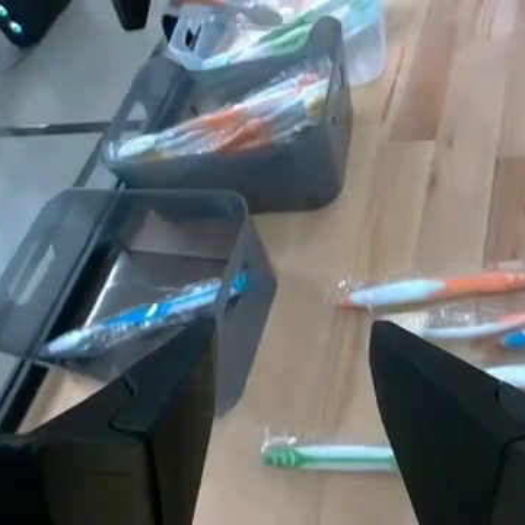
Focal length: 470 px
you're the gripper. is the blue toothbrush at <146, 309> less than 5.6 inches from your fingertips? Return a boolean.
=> False
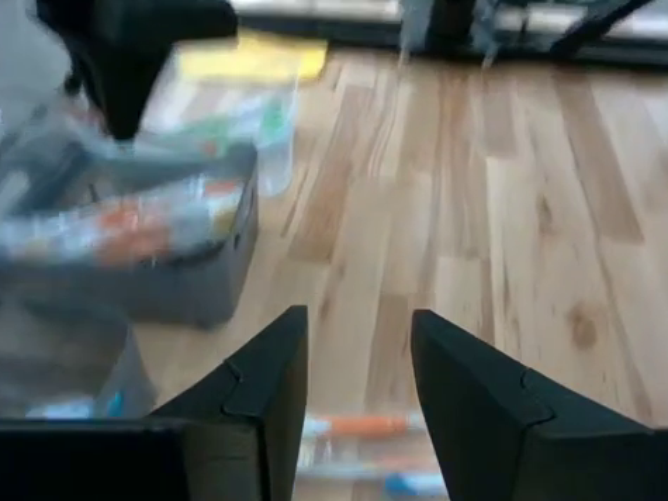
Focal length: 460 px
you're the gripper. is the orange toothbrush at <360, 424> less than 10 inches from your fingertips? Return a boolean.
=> True
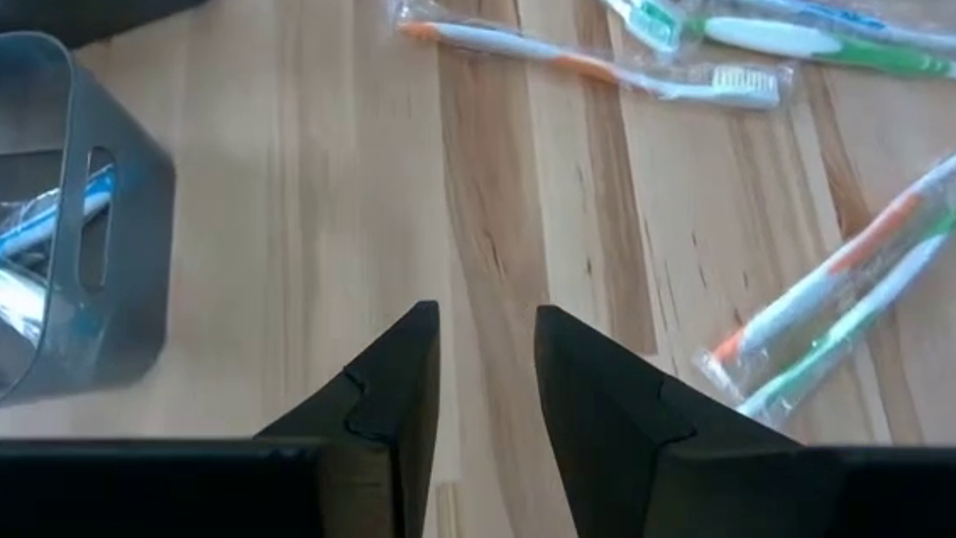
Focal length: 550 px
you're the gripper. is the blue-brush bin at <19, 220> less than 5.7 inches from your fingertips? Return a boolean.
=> False
